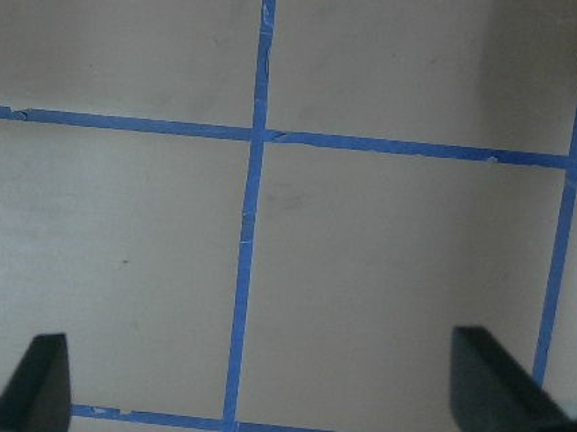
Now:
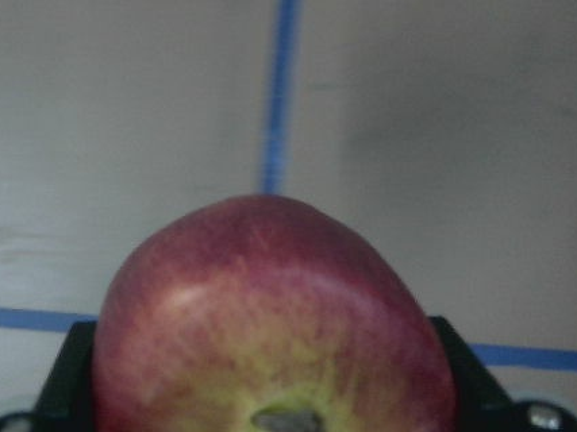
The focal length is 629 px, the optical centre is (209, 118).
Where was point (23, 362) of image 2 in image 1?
[102, 154]
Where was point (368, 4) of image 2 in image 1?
out of view
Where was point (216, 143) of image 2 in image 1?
[228, 14]
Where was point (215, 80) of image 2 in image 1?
out of view
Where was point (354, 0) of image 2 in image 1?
out of view
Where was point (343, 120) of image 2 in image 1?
[308, 0]
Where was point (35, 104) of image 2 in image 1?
out of view
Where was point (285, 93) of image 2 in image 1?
out of view
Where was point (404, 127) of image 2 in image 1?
[346, 5]
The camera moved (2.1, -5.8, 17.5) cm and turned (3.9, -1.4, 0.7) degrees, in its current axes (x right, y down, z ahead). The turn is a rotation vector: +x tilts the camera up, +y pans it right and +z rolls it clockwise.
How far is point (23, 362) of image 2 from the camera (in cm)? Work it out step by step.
Match in image 1: (102, 154)
Lens distortion: small
Without the rotation = (102, 154) rotated by (-3.9, 1.4, -0.7) degrees = (118, 198)
Disparity in y = 198 - 362 = -164 px
Pixels from centre = 198 - 118 = 80 px
Depth = (focal length · move down - pixels from centre · move ahead) / disparity = (629 · (-5.8) - 80 · 17.5) / (-164) = (-3648.2 - 1400) / (-164) = -5048.2 / (-164) = 30.8 cm
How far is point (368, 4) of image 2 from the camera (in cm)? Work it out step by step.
Match in image 1: out of view, so can't triangulate
Depth by eye ≈ 28.9 cm
